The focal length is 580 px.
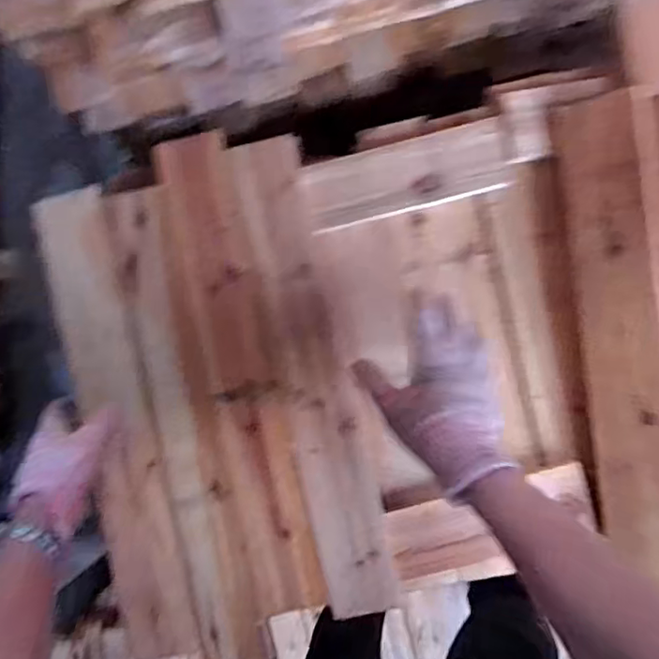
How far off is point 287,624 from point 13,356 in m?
0.933

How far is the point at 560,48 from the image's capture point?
32.10 inches

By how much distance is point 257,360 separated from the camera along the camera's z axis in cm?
60.3

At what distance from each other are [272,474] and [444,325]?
0.235 meters

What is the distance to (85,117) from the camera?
2.212ft

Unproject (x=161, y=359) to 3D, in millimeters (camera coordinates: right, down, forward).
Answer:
(-179, 33, 599)

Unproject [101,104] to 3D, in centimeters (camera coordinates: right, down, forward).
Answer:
(-27.1, -26.5, 67.4)

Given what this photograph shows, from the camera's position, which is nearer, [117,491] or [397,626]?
[117,491]

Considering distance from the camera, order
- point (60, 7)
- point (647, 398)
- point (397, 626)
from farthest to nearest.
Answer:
1. point (397, 626)
2. point (647, 398)
3. point (60, 7)

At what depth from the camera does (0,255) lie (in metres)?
1.410

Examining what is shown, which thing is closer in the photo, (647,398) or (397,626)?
(647,398)

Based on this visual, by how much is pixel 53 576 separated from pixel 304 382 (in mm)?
287

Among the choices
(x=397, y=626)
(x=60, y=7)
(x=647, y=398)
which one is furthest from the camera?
(x=397, y=626)

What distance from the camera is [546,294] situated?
0.627 meters

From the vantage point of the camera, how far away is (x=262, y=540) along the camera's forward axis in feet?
1.940

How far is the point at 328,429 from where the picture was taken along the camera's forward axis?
1.948 ft

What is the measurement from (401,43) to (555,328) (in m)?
0.376

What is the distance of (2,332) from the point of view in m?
1.398

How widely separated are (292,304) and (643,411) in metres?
0.359

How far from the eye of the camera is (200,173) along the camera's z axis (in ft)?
1.987

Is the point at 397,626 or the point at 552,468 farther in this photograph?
the point at 397,626

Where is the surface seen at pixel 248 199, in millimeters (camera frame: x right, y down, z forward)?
(-86, -136, 606)

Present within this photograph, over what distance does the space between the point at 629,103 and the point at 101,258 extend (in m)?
0.553
